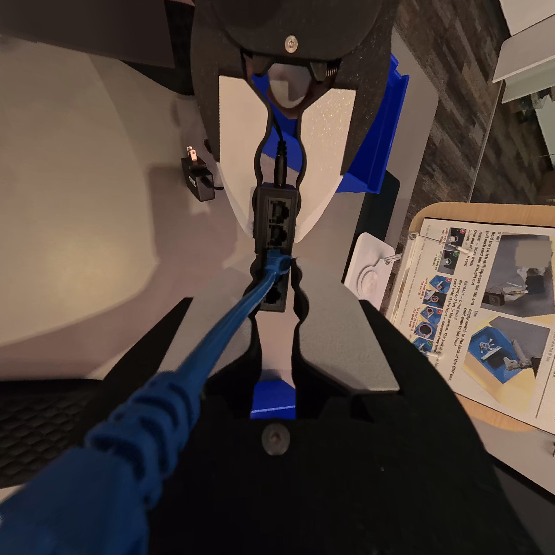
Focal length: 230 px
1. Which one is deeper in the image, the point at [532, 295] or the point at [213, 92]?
My answer is the point at [532, 295].
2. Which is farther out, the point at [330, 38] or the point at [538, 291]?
The point at [538, 291].
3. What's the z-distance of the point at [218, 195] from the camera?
371 mm or so.
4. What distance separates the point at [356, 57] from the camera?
About 110 mm from the camera.
